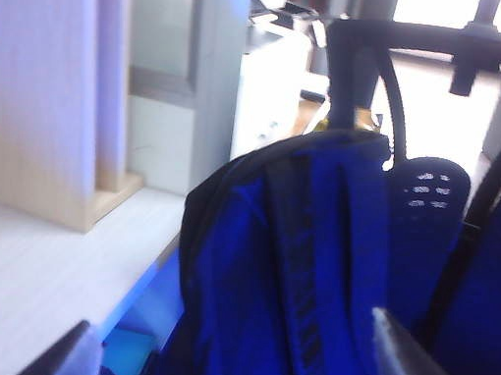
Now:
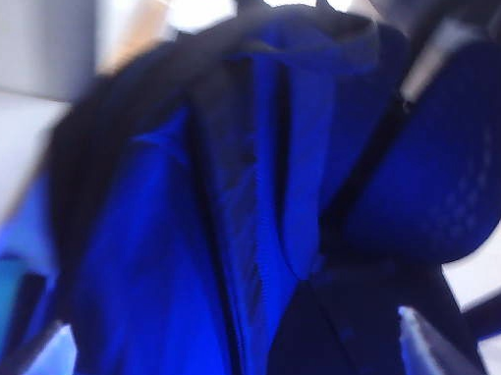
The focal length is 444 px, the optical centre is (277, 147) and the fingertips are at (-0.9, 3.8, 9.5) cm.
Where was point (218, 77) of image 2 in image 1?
[284, 163]
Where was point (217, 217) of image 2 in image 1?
[278, 254]
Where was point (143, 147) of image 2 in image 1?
[236, 197]
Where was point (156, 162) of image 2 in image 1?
[242, 210]
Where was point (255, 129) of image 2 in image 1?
[314, 204]
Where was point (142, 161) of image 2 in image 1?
[234, 207]
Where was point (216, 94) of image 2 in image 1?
[279, 171]
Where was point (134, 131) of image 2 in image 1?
[231, 185]
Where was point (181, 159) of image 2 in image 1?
[259, 216]
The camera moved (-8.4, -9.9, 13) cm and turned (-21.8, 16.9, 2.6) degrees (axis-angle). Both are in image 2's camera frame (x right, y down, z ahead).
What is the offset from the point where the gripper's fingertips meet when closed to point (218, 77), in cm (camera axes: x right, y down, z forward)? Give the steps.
Same point in image 1: (284, 163)
Lens distortion: small
Corrected for the turn = (284, 163) rotated by (21.8, -16.9, -2.6) degrees = (141, -14)
Parallax in y = -14 - 77 = -91 px
Pixels from centre = -14 - 147 = -161 px
Depth = (focal length * move down - pixels from centre * move ahead) / parallax = (444 * (-9.9) - (-161) * 13) / (-91) = (-4395.6 - (-2093)) / (-91) = -2302.6 / (-91) = 25.3 cm
Right of the camera = (x - centre x) * depth / focal length = (218 - 277) * 25.3 / 444 = -3.4 cm
Down from the camera = (y - centre y) * depth / focal length = (77 - 147) * 25.3 / 444 = -4.0 cm
From the fingertips = (right, down, depth) - fingertips = (-3.4, -4.0, 25.3) - (-0.9, 3.8, 9.5) = (-2.5, -7.8, 15.8) cm
Between the fingers? no
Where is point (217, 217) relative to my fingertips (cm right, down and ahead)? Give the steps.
Same point in image 1: (278, 254)
Lens distortion: small
Corrected for the turn = (278, 254) rotated by (21.8, -16.9, -2.6) degrees = (144, 85)
Parallax in y = 85 - 217 = -132 px
Pixels from centre = 85 - 147 = -62 px
Depth = (focal length * move down - pixels from centre * move ahead) / parallax = (444 * (-9.9) - (-62) * 13) / (-132) = (-4395.6 - (-806)) / (-132) = -3589.6 / (-132) = 27.2 cm
Right of the camera = (x - centre x) * depth / focal length = (217 - 277) * 27.2 / 444 = -3.7 cm
Down from the camera = (y - centre y) * depth / focal length = (217 - 147) * 27.2 / 444 = 4.3 cm
From the fingertips = (right, down, depth) - fingertips = (-3.7, 4.3, 27.2) - (-0.9, 3.8, 9.5) = (-2.8, 0.5, 17.7) cm
Between the fingers? no
